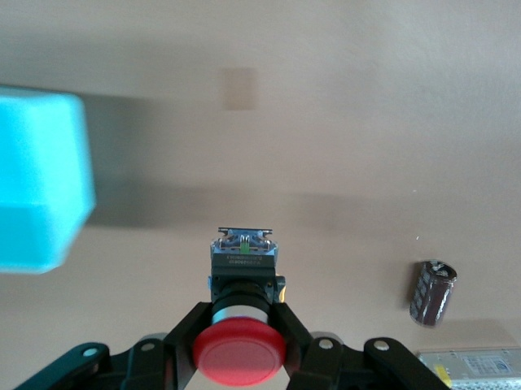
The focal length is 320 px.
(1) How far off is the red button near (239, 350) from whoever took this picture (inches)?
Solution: 4.9
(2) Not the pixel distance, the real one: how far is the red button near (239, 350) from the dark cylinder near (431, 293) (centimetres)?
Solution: 24.3
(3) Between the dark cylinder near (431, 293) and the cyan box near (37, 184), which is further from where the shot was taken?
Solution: dark cylinder
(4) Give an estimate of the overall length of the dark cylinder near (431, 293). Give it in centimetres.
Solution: 6.6
